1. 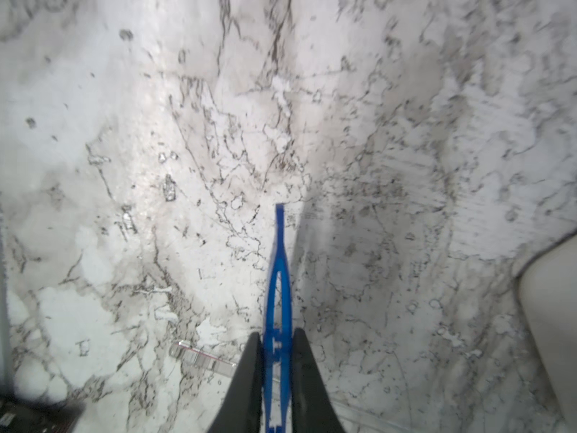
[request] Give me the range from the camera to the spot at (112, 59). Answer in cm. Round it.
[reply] That's 9cm.
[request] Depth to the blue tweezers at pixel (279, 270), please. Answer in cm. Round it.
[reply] That's 11cm.
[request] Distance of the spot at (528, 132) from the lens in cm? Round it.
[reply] Depth: 12cm.
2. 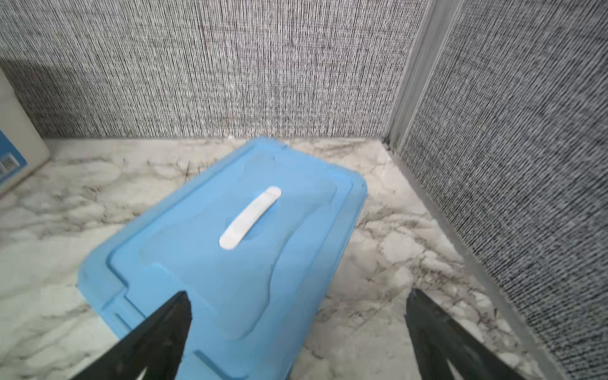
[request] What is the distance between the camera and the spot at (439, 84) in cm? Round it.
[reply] Roughly 40cm.
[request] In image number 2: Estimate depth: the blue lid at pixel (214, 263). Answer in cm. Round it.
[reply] 23cm.
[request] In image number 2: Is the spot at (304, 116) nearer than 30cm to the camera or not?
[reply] No
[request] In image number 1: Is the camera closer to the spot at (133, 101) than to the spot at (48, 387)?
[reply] Yes
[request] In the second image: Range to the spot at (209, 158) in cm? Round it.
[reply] Around 40cm.
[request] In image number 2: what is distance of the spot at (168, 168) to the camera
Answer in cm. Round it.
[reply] It's roughly 37cm from the lens.
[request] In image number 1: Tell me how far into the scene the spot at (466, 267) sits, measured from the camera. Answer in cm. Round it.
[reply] That's 14cm.
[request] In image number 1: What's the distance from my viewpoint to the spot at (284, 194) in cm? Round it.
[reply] That's 11cm.
